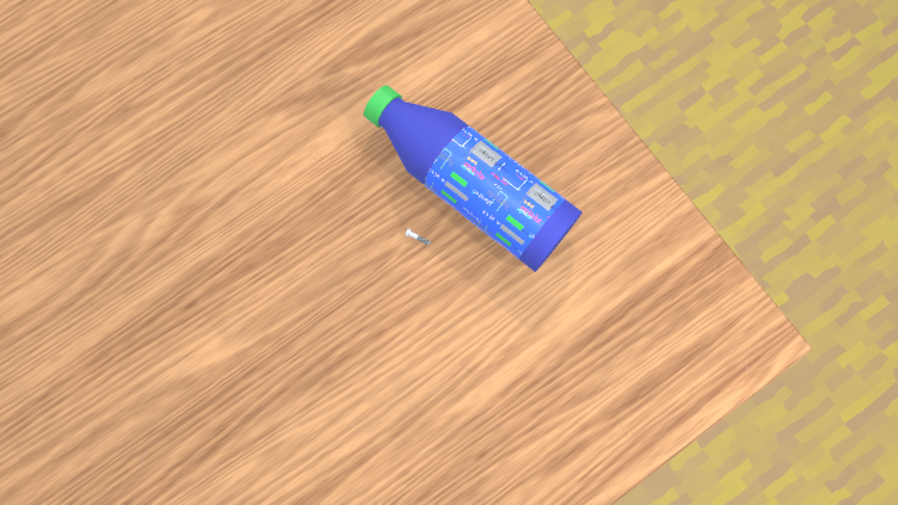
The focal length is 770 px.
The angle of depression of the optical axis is 78 degrees.
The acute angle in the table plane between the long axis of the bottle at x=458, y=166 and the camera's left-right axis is 39 degrees.
